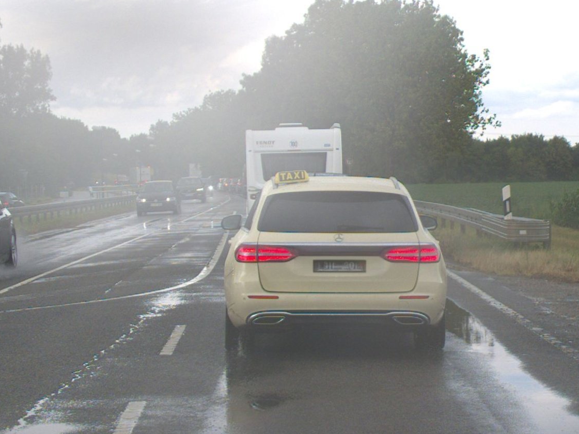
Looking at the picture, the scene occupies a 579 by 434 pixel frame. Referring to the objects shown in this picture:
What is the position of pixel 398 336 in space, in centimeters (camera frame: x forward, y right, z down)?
(1367, 84, 92)

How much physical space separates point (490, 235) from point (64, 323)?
53.8 ft

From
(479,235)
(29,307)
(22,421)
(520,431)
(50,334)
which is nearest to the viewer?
(520,431)

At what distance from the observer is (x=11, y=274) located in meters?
27.6

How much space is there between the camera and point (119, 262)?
29657mm

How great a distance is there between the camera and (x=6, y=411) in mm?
11115

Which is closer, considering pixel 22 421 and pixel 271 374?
pixel 22 421

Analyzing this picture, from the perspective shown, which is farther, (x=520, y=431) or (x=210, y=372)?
(x=210, y=372)

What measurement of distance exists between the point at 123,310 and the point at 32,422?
339 inches

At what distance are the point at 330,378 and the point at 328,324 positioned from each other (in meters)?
0.75

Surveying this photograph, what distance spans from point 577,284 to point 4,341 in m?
9.91

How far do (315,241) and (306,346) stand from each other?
0.81 m

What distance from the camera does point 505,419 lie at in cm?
1074

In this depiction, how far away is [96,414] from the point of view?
36.3ft

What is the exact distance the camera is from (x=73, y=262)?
29.5 meters

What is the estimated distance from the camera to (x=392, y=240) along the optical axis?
1376 centimetres

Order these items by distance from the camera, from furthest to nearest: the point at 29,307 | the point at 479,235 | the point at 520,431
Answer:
the point at 479,235 → the point at 29,307 → the point at 520,431

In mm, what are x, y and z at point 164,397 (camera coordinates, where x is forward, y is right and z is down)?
(11799, -832, 1192)

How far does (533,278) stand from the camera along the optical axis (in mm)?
24557

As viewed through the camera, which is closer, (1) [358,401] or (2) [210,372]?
(1) [358,401]

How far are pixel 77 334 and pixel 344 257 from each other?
3600mm

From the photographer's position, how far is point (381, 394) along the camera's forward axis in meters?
11.8

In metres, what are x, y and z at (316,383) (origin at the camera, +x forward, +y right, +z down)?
(13.49, 0.20, 1.26)
